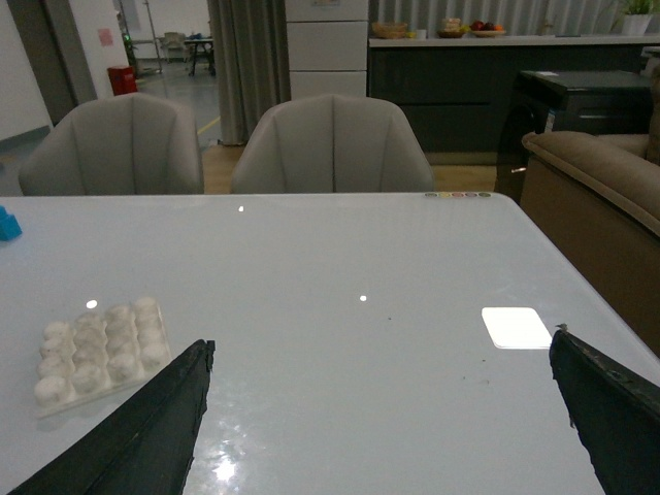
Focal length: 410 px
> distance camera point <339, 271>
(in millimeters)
625
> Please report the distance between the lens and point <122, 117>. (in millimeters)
1046
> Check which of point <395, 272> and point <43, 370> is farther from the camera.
point <395, 272>
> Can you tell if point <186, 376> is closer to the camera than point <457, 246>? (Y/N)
Y
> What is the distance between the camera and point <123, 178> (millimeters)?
1063
